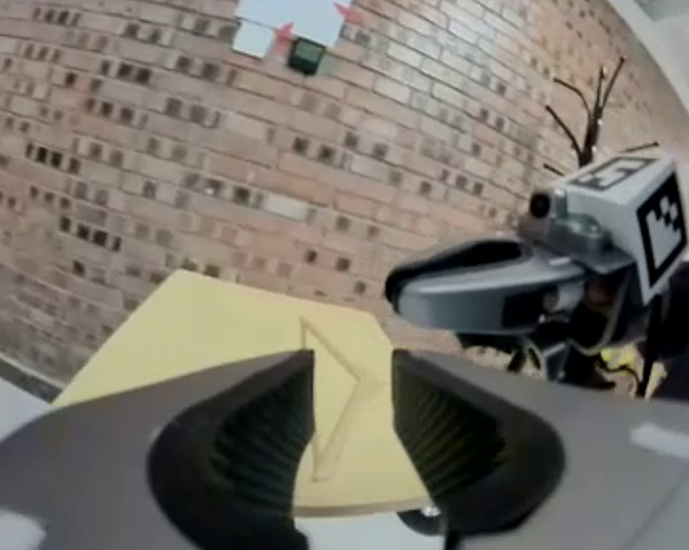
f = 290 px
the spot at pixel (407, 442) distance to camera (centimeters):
10.3
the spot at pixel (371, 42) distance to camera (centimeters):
64.3
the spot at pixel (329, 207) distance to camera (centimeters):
79.4
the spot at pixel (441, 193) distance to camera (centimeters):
85.2
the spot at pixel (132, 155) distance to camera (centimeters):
62.9
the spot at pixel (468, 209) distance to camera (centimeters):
89.2
